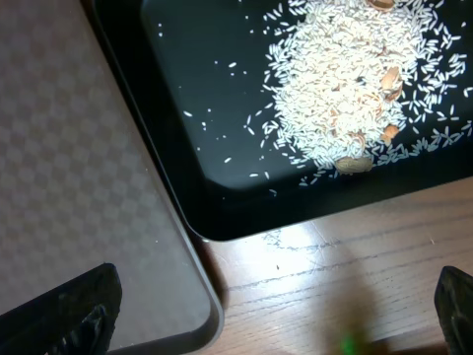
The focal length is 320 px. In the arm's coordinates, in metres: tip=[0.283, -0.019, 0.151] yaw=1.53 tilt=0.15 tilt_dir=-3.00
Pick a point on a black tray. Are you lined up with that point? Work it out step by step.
Black tray: at (172, 80)
Spot straight below the gripper: (280, 161)
Error right in the picture ≈ -0.081 m
Error up in the picture ≈ 0.062 m
Picture right, in the arm's axes = (cos(yaw), sin(yaw)) = (cos(1.53), sin(1.53)) = (0.041, 0.999)
Picture up, in the arm's axes = (-sin(yaw), cos(yaw)) = (-0.999, 0.041)
Move = error right × picture right + error up × picture up = -0.081 × (0.041, 0.999) + 0.062 × (-0.999, 0.041) = (-0.065, -0.078) m
New position = tip + move = (0.283, -0.019) + (-0.065, -0.078) = (0.218, -0.097) m
Length of the move = √((-0.065)² + (-0.078)²) = 0.102 m
Lined up (within 0.02 m)? 0.102 ≥ 0.02, so no
